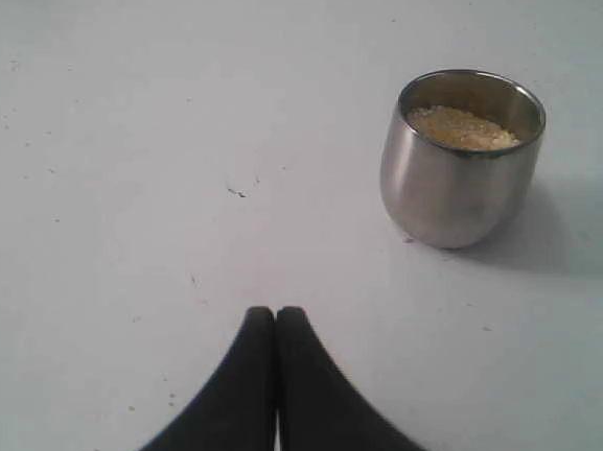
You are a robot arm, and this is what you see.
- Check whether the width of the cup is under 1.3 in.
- No.
